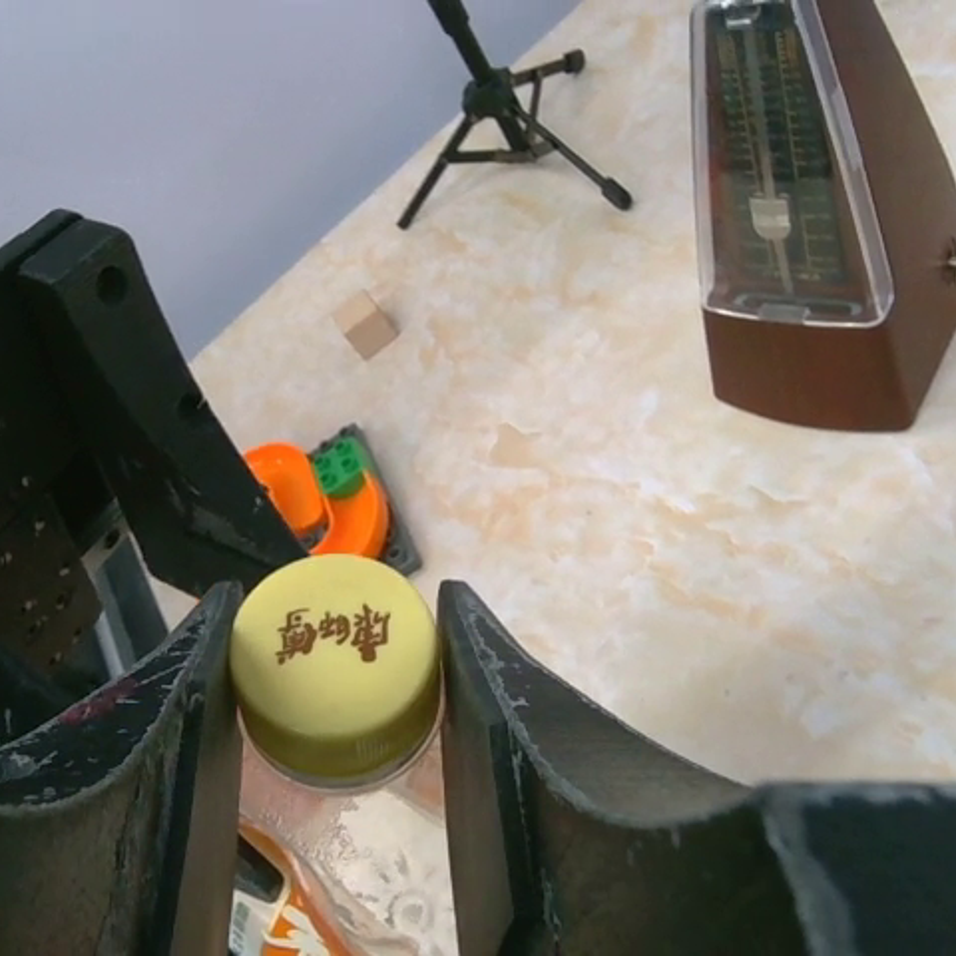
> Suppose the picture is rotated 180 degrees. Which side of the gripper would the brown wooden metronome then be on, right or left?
Left
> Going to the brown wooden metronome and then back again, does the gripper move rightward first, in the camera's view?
Yes
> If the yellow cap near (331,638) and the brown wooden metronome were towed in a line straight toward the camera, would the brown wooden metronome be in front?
No
